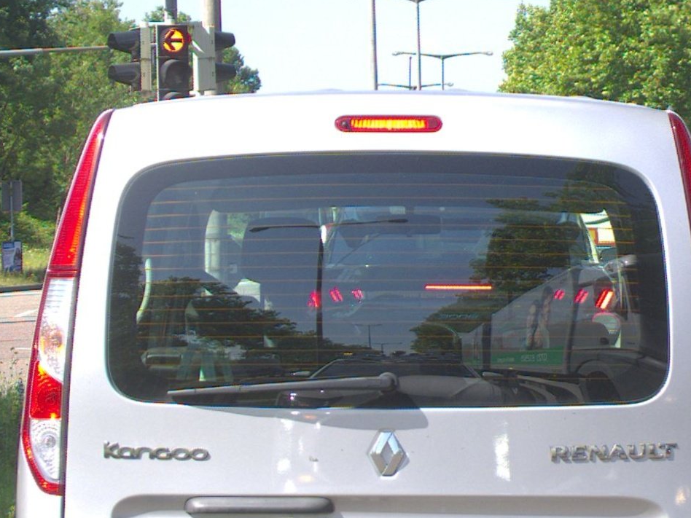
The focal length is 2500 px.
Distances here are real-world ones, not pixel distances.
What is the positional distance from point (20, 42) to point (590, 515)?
6622 cm

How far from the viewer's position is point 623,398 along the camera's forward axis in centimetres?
542

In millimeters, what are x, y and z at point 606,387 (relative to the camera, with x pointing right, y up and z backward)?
(556, -274, -5319)

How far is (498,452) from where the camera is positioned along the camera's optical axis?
17.5 ft

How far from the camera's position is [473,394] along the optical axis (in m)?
5.25

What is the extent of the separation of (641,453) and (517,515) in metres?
0.30

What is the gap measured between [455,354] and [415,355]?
19 centimetres

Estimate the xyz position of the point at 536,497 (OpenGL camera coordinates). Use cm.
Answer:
(41, -51, -534)

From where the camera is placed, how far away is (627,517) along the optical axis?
5.33 m

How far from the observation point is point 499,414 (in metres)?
5.32

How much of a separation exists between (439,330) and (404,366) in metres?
0.11

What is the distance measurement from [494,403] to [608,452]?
0.91 ft

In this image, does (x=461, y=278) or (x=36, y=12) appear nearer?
(x=461, y=278)

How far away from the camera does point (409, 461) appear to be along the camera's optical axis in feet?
17.3

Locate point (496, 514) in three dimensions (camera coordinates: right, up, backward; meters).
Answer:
(0.32, -0.54, -5.30)

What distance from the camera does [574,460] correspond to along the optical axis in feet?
17.4

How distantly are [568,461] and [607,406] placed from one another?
5.9 inches

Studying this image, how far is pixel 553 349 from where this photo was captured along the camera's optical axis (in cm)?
631

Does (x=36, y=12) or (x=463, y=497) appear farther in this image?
(x=36, y=12)

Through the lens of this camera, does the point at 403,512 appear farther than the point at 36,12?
No

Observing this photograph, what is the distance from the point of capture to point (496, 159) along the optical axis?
17.7 ft
